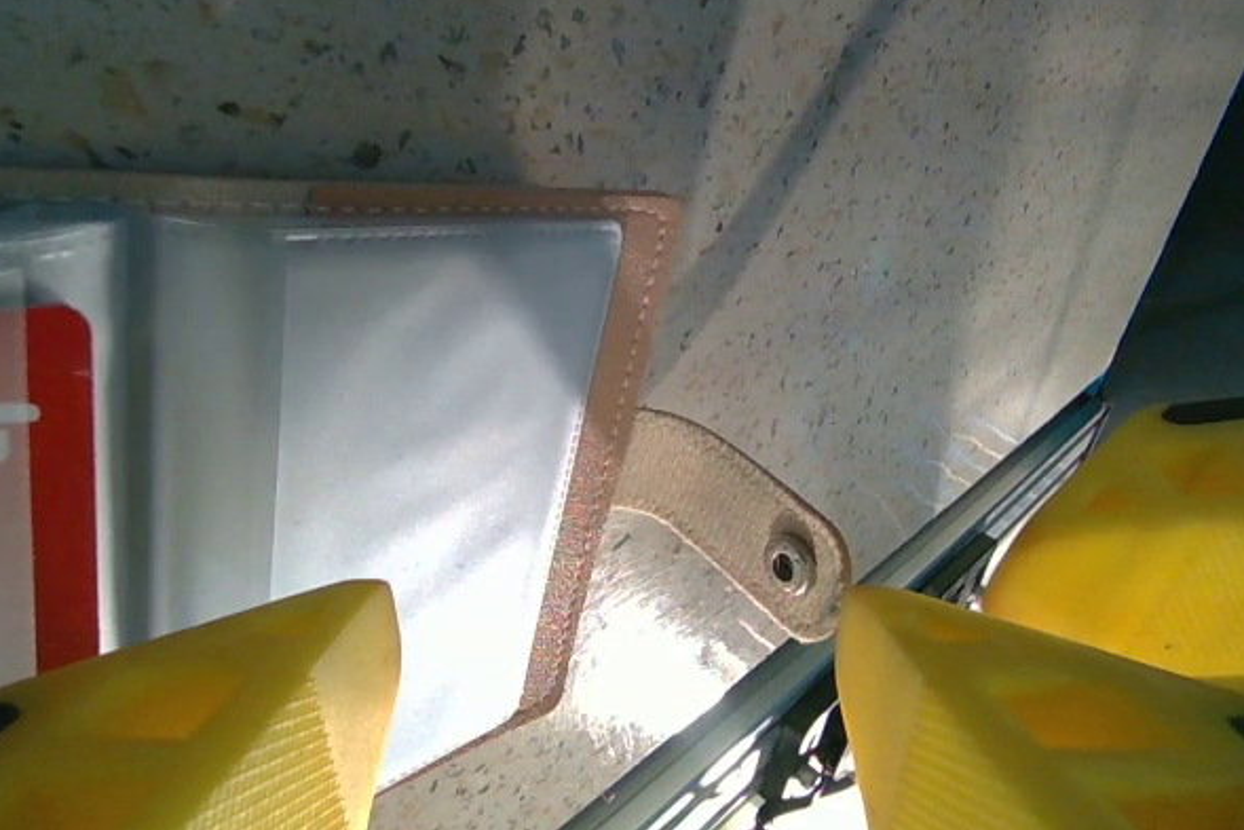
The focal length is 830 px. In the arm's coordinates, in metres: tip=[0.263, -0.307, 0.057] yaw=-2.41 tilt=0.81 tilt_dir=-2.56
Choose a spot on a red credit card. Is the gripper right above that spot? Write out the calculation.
Red credit card: at (9, 372)
Going straight down, the gripper lands at: (436, 477)
Gap right in the image ~ -0.039 m
Gap up in the image ~ 0.039 m
Image right, in the arm's axes = (cos(yaw), sin(yaw)) = (cos(-2.41), sin(-2.41)) = (-0.744, -0.668)
Image up, in the arm's axes = (-sin(yaw), cos(yaw)) = (0.668, -0.744)
Move = gap right * image right + gap up * image up = -0.039 * (-0.744, -0.668) + 0.039 * (0.668, -0.744) = (0.055, -0.003) m
New position = tip + move = (0.263, -0.307) + (0.055, -0.003) = (0.318, -0.310) m
Distance to move = sqrt(0.055**2 + (-0.003)**2) = 0.055 m
Lined up (within 0.02 m)? 0.055 >= 0.02, so no
